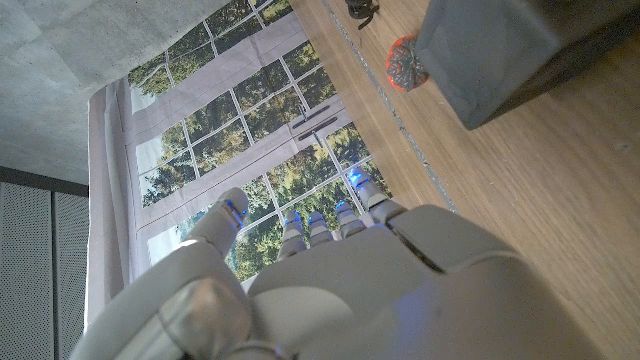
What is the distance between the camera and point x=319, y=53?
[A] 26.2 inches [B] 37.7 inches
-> [A]
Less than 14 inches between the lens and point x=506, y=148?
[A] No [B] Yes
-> [B]
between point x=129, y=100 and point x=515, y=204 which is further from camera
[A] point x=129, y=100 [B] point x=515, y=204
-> [A]
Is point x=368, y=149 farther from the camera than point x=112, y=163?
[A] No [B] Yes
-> [A]
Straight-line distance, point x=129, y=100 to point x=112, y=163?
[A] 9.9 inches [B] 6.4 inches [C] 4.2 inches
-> [A]
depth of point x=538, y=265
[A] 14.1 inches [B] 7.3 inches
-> [B]
